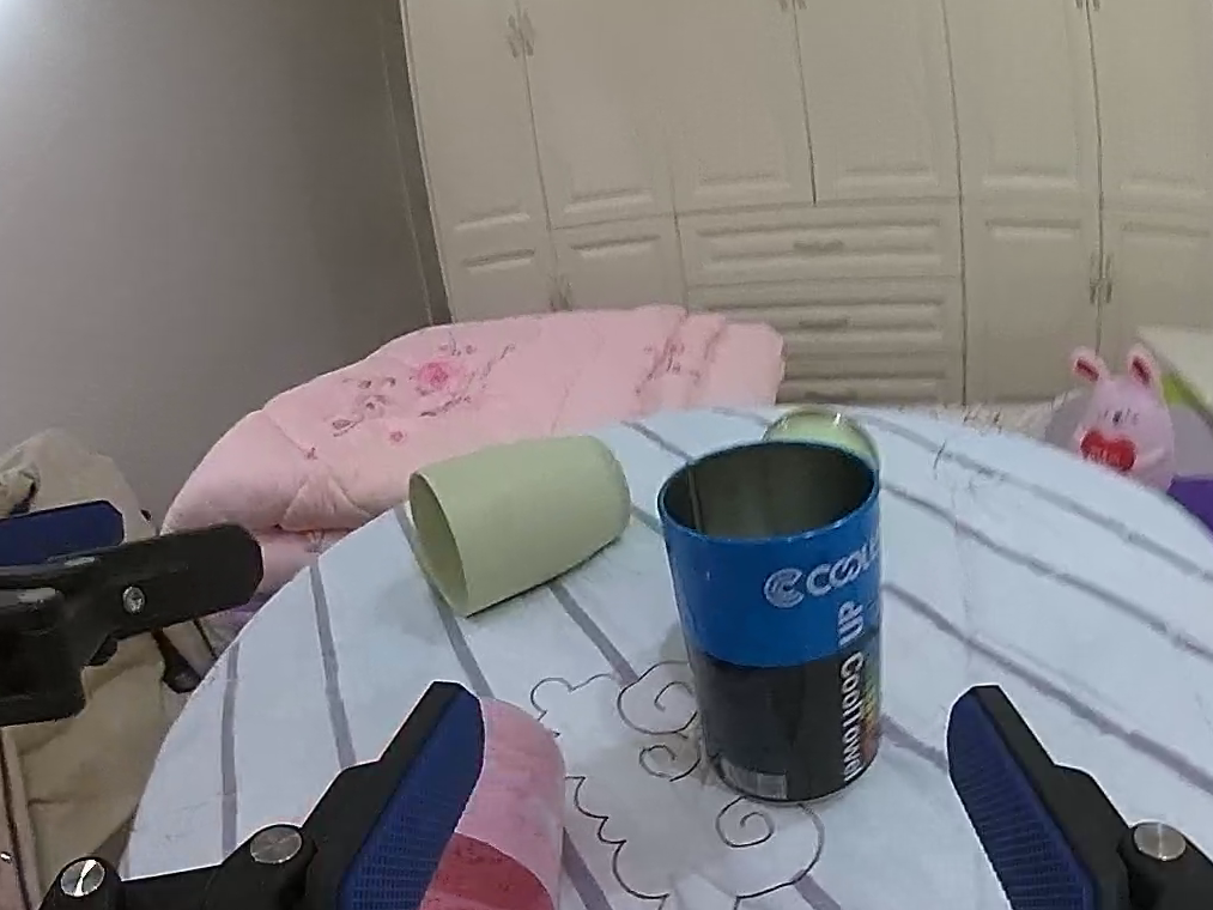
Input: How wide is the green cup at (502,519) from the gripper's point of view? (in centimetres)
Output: 7.5
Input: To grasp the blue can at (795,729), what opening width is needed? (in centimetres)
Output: 5.9
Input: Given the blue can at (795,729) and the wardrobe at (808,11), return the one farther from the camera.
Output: wardrobe
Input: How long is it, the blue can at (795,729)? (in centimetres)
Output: 12.1
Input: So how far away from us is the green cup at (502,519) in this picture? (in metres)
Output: 0.350
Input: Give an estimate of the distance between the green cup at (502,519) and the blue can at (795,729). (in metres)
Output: 0.191
